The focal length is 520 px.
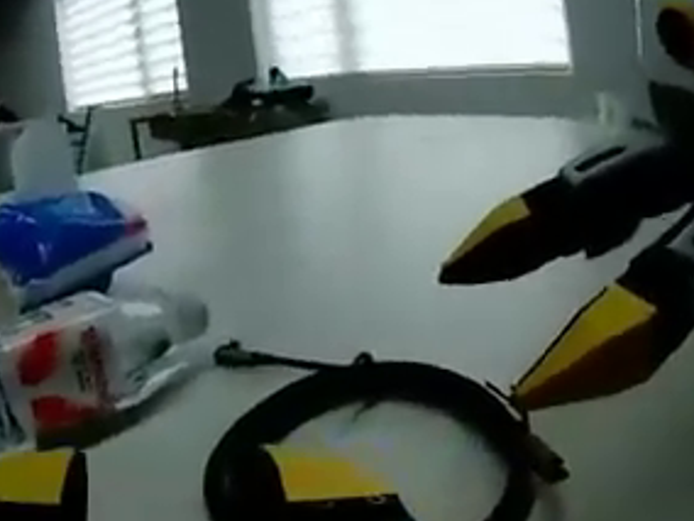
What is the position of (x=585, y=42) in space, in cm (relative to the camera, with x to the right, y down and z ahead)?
(106.2, -83.5, 187.3)

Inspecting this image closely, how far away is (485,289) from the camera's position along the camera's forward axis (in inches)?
14.26

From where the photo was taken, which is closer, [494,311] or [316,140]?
[494,311]

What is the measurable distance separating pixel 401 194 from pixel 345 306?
32.6 cm

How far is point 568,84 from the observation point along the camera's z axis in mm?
1969

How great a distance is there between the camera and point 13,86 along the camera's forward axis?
14.272 ft

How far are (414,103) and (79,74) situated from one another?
10.430ft

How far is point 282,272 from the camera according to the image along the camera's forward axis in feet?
1.362

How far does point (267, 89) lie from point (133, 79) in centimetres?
183.4

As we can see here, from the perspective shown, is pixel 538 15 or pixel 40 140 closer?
pixel 40 140

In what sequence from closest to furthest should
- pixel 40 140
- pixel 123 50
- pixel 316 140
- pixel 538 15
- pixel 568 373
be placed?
pixel 568 373 → pixel 40 140 → pixel 316 140 → pixel 538 15 → pixel 123 50

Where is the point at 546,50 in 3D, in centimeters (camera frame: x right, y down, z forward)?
(90.9, -83.7, 198.0)

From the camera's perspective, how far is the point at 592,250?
0.221m

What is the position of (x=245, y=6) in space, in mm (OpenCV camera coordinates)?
(-526, -1481, 2732)

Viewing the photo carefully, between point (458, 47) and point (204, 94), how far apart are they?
1733 millimetres

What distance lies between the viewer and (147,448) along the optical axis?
208mm

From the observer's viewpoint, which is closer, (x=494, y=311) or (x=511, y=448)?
(x=511, y=448)

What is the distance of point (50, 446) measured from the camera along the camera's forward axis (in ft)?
0.661

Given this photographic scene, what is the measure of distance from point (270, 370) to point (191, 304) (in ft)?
0.189

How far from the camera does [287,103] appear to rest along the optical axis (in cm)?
238.4

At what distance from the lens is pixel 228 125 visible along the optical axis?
257.1 centimetres

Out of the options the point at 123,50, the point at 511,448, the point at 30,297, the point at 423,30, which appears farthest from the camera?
the point at 123,50

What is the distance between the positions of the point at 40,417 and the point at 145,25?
3.826 meters
